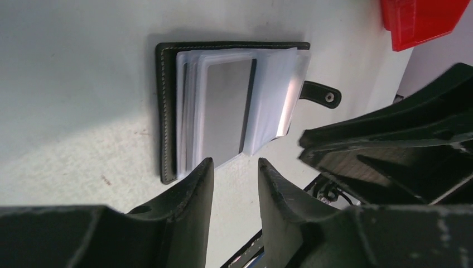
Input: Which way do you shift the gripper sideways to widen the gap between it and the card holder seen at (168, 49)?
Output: right
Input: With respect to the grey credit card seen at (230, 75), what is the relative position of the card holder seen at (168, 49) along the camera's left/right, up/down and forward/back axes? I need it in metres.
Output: 0.036 metres left, 0.008 metres up and 0.029 metres back
